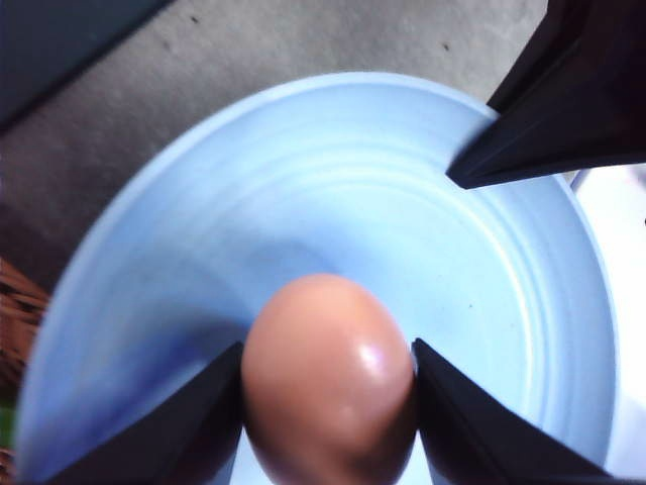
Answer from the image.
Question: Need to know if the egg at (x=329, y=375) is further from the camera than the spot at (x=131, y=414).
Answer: No

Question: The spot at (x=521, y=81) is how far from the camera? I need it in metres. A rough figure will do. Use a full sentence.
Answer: In camera coordinates, the spot at (x=521, y=81) has a depth of 0.14 m.

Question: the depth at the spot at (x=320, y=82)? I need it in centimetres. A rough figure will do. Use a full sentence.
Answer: The estimated depth of the spot at (x=320, y=82) from the camera is 12 cm.

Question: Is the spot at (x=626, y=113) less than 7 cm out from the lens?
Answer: No

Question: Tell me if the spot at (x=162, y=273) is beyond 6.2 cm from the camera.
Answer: Yes

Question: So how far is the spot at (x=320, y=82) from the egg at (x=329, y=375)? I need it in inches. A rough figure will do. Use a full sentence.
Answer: In the real scene, the spot at (x=320, y=82) and the egg at (x=329, y=375) are separated by 3 in, point to point.

